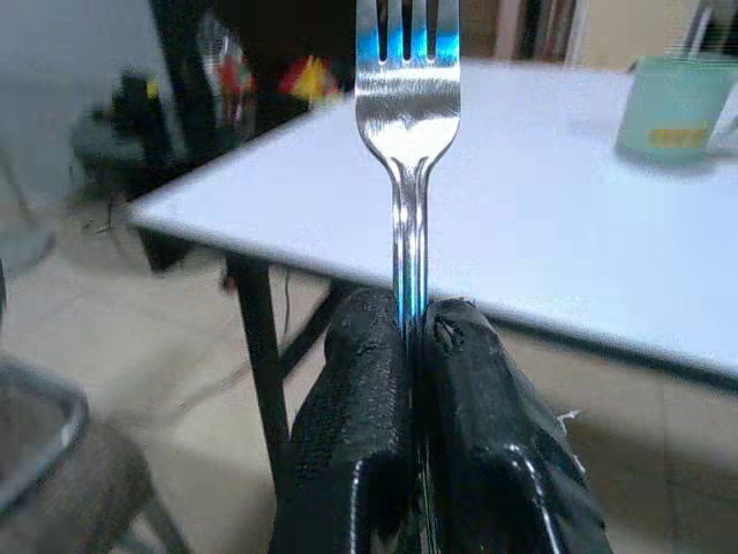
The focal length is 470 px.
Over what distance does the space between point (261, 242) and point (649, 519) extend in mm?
868

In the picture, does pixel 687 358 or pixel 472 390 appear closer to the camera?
pixel 472 390

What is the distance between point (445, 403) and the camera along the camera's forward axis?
0.210 feet

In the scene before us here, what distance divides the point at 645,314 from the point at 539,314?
0.200ft

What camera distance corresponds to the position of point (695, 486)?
33.57 inches

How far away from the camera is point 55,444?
1.587 ft

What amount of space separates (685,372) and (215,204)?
0.339m

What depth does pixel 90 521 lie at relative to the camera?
46.8cm

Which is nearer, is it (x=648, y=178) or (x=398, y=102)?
(x=398, y=102)

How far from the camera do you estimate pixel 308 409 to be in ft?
0.216

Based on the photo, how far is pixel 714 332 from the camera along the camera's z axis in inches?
10.02

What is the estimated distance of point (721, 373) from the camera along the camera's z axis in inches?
9.06

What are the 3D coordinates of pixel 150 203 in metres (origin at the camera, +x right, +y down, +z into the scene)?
(-0.187, -0.062, 0.388)

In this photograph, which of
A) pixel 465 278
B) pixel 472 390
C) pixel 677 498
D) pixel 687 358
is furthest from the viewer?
pixel 677 498

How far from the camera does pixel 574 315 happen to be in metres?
0.272

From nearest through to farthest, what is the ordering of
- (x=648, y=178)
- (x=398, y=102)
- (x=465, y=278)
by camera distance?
(x=398, y=102), (x=465, y=278), (x=648, y=178)

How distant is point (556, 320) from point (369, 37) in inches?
8.12

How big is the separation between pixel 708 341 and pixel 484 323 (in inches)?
9.24

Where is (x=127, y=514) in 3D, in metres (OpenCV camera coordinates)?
(-0.270, 0.258, 0.506)

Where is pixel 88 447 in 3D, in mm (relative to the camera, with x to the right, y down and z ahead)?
(-304, 180, 491)

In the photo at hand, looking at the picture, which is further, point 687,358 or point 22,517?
point 22,517

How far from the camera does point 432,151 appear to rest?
0.107 metres
